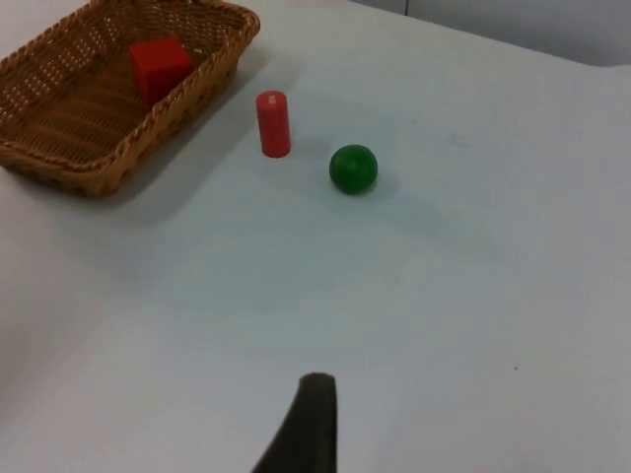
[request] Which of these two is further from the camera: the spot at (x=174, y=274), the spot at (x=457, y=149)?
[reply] The spot at (x=457, y=149).
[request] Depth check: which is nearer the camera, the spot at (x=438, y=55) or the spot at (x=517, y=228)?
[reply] The spot at (x=517, y=228).
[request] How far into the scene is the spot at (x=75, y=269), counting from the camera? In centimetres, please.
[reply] 51.1 centimeters.
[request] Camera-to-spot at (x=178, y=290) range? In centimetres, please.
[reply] 49.5 centimeters.
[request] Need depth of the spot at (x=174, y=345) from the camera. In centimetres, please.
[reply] 46.1 centimeters.
